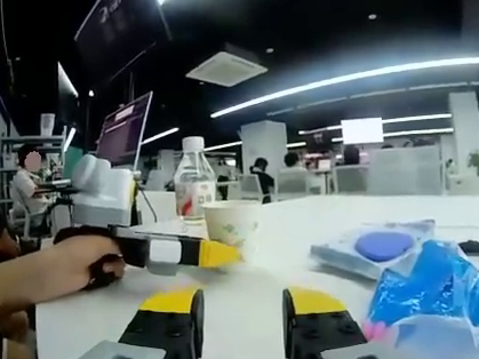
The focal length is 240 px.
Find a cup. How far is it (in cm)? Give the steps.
Pixel: (233, 218)
Edge pixels: (205, 224), (255, 231)
Apparent size = sqrt((255 - 205)^2 + (231 - 224)^2) = 50 px
True size: about 5.8 cm
Distance = focal length * true size / apparent size = 240 * 5.8 / 50 = 27.8 cm
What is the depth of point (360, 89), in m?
4.296
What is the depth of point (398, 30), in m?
2.203
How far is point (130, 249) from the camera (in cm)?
22.0
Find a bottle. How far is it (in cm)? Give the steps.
Pixel: (196, 183)
Edge pixels: (194, 136), (194, 221)
Apparent size = 221 - 136 = 85 px
True size: about 12.1 cm
Distance = focal length * true size / apparent size = 240 * 12.1 / 85 = 34.2 cm
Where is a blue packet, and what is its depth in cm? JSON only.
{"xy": [426, 303], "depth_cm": 9.3}
